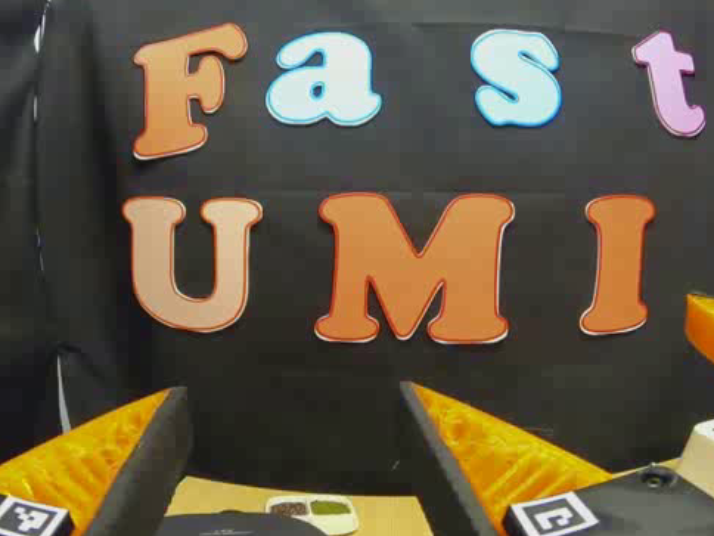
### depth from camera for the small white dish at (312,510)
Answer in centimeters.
77.4 cm.

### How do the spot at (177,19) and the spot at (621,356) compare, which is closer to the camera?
The spot at (621,356).

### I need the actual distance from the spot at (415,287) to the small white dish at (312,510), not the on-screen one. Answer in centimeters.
50.8 cm.

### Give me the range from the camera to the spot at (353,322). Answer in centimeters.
85.1 cm.

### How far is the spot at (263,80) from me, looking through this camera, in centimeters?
89.3 cm.

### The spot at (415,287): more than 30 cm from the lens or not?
Yes.

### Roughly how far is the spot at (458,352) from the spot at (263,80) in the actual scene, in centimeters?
71.8 cm.

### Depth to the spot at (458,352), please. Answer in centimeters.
81.4 cm.

